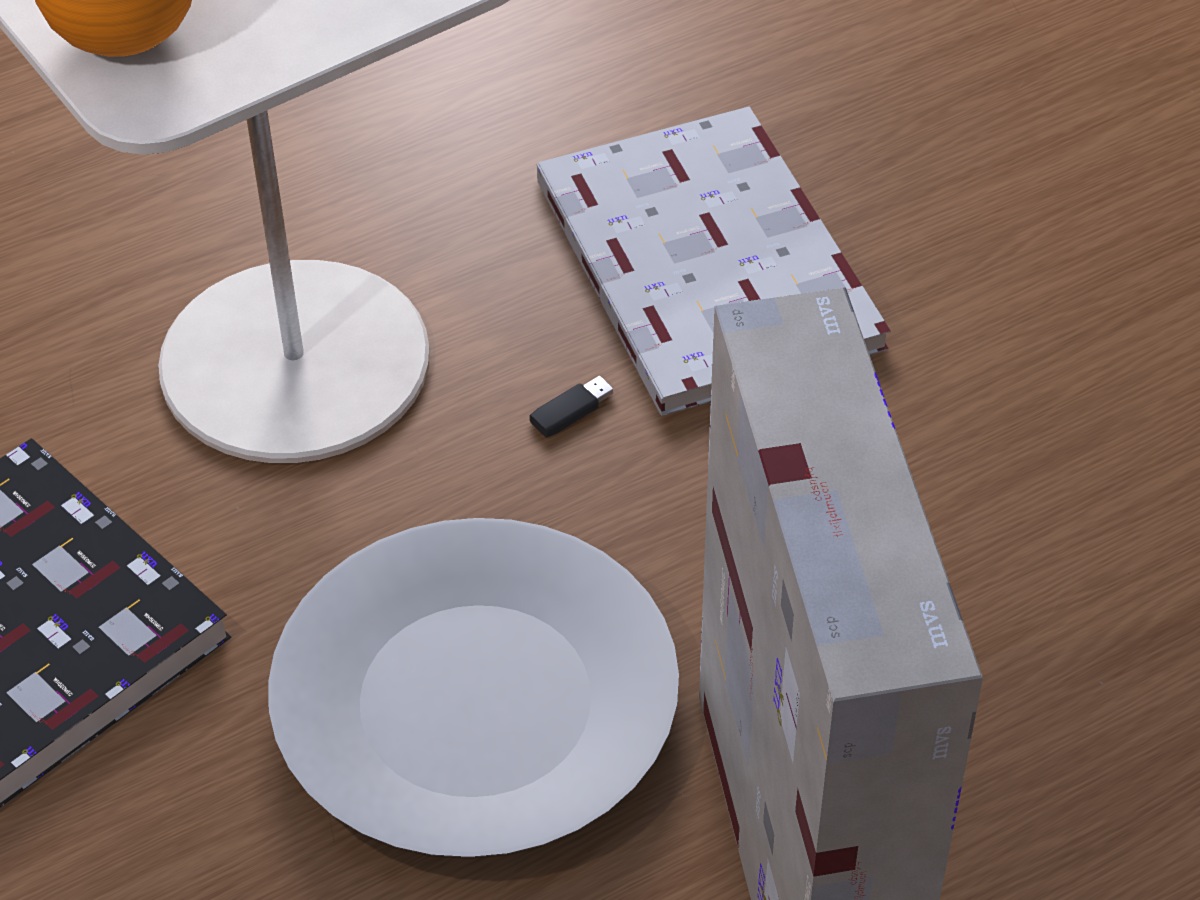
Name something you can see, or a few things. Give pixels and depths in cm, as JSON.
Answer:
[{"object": "plug", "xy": [570, 407], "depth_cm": 129.7}, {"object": "plate", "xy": [473, 687], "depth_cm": 118.4}]

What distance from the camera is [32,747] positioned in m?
1.145

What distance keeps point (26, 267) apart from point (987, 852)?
0.640 metres

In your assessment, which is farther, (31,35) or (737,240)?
(737,240)

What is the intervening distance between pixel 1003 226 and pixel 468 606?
40.6 cm

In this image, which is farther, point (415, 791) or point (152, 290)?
point (152, 290)

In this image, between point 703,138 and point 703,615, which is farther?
point 703,138

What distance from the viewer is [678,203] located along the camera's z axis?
138.8 cm

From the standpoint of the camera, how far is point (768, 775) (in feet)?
3.311

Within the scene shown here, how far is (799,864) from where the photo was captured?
3.168 ft

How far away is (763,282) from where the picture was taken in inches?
53.01

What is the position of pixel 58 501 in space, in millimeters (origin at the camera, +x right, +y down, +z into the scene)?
(-279, 27, 1242)

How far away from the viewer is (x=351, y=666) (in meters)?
1.189

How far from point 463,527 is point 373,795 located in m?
0.159

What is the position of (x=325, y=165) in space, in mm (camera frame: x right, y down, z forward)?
(-163, -169, 1433)

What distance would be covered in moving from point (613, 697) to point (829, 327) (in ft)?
0.931

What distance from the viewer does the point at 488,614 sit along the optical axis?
1213 millimetres

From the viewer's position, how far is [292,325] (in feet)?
4.267
